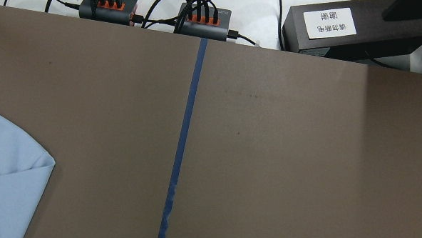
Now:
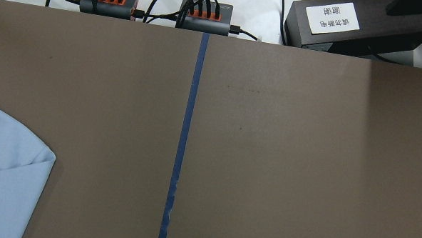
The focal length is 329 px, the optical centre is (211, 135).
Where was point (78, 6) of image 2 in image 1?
[77, 11]
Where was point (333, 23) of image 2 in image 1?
[331, 28]
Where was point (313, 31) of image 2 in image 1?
[310, 36]
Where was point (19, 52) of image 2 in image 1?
[19, 58]
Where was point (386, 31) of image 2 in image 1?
[383, 36]
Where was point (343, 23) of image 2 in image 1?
[340, 28]
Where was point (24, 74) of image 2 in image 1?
[24, 80]
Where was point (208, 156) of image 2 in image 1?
[206, 160]
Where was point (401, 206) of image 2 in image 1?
[398, 210]
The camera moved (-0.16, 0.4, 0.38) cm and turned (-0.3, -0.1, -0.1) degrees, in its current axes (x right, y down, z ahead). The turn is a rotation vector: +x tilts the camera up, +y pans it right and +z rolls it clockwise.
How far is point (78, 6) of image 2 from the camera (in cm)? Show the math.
In image 1: (77, 11)
Lens distortion: small
Corrected for the turn = (77, 11) rotated by (0.3, 0.1, 0.1) degrees = (78, 9)
Shift in y = 9 - 6 = 3 px, too small to triangulate
Estimated depth ~ 60.3 cm
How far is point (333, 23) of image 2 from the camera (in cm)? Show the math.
In image 1: (331, 28)
Lens distortion: small
Corrected for the turn = (331, 28) rotated by (0.3, 0.1, 0.1) degrees = (332, 26)
Shift in y = 26 - 23 = 3 px, too small to triangulate
Estimated depth ~ 53.7 cm
